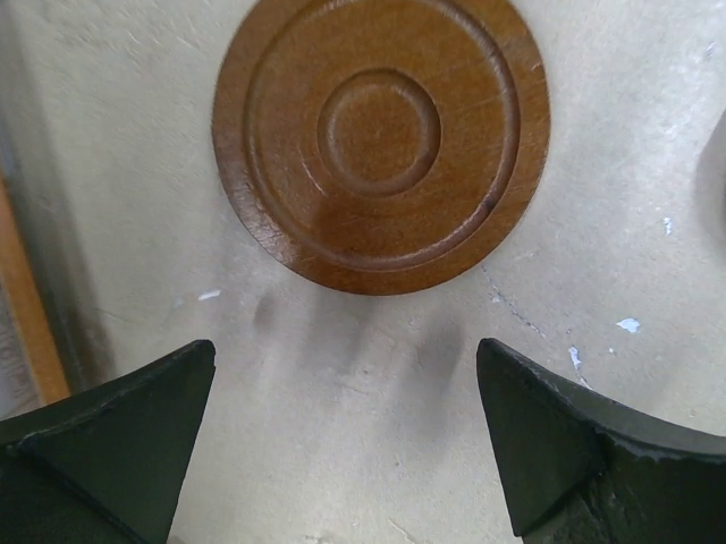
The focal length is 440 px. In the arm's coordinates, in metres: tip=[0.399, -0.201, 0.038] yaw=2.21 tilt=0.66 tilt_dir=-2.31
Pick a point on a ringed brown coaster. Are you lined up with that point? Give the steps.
Ringed brown coaster: pixel (380, 142)
Going straight down, the gripper lands at: (354, 330)
Error right in the picture ≈ 0.010 m
Error up in the picture ≈ 0.069 m
Picture right, in the arm's axes = (cos(yaw), sin(yaw)) = (cos(2.21), sin(2.21)) = (-0.597, 0.803)
Picture up, in the arm's axes = (-sin(yaw), cos(yaw)) = (-0.803, -0.597)
Move = error right × picture right + error up × picture up = 0.010 × (-0.597, 0.803) + 0.069 × (-0.803, -0.597) = (-0.061, -0.033) m
Goal = tip + move = (0.399, -0.201) + (-0.061, -0.033) = (0.338, -0.234) m
Length of the move = √((-0.061)² + (-0.033)²) = 0.069 m
Lined up (within 0.02 m)? 0.069 ≥ 0.02, so no
